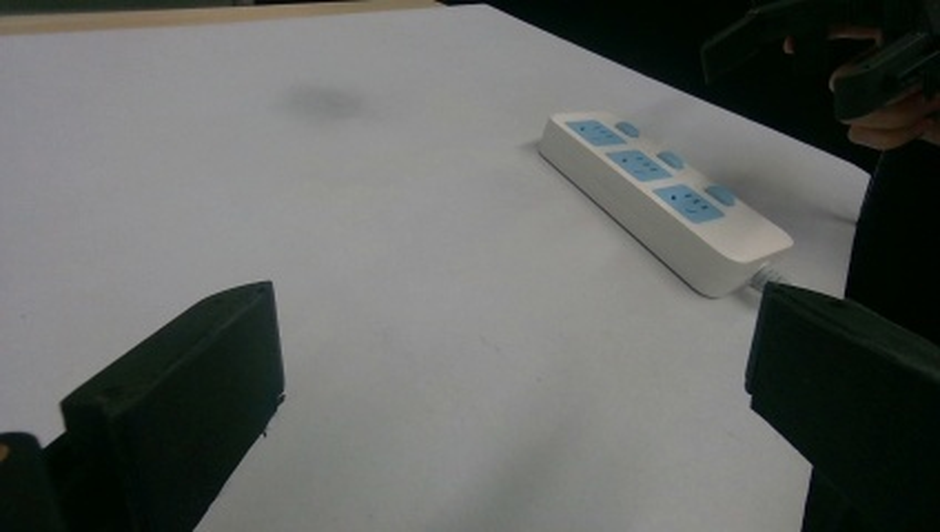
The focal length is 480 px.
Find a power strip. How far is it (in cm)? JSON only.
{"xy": [712, 238], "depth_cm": 26.2}
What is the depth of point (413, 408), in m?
0.181
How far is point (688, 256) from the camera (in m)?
0.269
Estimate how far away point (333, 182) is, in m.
0.273
